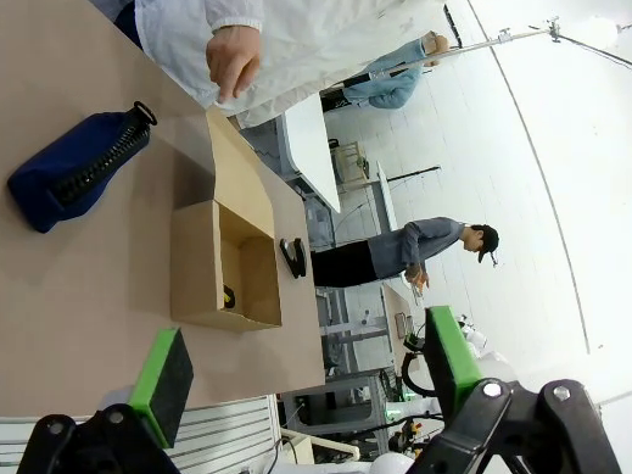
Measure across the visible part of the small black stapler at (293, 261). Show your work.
True size ≈ 10.7 cm
Endpoints: (290, 240), (297, 278)
Size in pixels = √((297 - 290)² + (278 - 240)²) = 39 px
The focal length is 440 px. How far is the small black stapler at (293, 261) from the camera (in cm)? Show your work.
Distance = focal length × true size / size in pixels = 440 × 10.7 / 39 = 120.7 cm
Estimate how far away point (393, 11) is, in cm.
82.6
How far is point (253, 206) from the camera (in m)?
0.849
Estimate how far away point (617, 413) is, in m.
3.017
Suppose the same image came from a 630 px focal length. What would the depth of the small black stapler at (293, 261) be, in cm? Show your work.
Distance = focal length × true size / size in pixels = 630 × 10.7 / 39 = 172.8 cm
